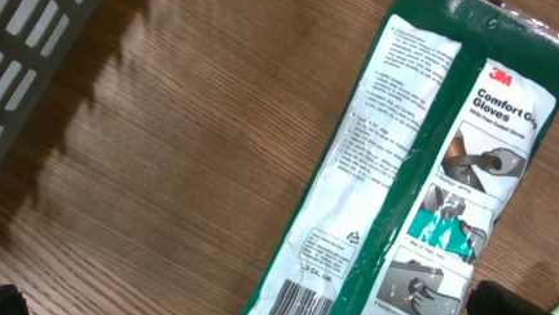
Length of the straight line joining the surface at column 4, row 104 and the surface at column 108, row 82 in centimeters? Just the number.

6.8

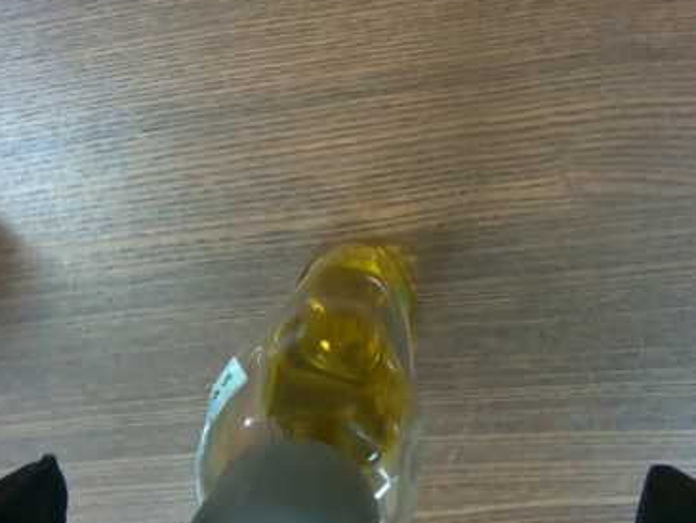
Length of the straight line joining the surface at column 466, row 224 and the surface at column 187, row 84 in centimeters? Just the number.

11.8

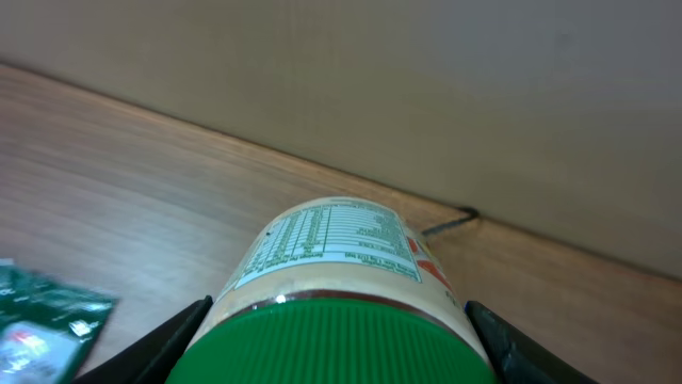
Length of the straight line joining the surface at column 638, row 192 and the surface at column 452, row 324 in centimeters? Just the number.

26.6

